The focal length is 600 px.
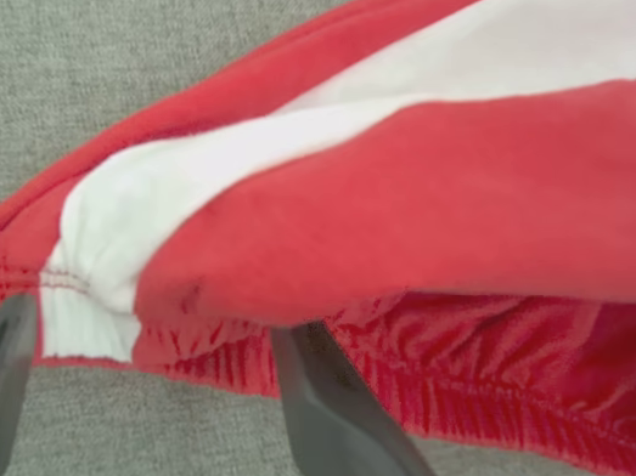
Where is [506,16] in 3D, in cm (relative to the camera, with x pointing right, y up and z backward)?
(3.5, 4.3, -13.1)

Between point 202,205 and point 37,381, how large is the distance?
0.164 feet

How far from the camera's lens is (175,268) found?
9.0 centimetres

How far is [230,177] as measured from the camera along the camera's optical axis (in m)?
0.097

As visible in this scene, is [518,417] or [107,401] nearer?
[107,401]

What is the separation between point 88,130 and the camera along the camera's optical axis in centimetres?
12.0

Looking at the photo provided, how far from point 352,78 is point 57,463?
9.4 cm

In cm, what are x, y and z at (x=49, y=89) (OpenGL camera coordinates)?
(-5.6, 3.2, -11.8)

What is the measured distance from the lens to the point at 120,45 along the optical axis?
128 millimetres

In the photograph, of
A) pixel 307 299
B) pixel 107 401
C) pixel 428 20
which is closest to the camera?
pixel 307 299

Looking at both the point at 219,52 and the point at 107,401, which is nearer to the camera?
the point at 107,401

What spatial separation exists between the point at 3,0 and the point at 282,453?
11.5cm

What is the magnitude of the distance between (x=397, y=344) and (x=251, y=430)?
0.036 metres

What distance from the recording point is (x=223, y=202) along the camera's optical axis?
0.310 feet

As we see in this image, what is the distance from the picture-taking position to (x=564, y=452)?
13.6 centimetres

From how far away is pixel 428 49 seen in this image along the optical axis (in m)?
0.125

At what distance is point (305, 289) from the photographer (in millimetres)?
89

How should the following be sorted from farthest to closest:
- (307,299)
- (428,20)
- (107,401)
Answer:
1. (428,20)
2. (107,401)
3. (307,299)

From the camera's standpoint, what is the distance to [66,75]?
0.120 metres

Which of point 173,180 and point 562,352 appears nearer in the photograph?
point 173,180

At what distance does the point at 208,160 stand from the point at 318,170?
0.018m

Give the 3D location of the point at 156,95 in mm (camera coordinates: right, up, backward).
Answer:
(-35, 32, -129)

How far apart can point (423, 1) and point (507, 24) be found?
0.66 inches
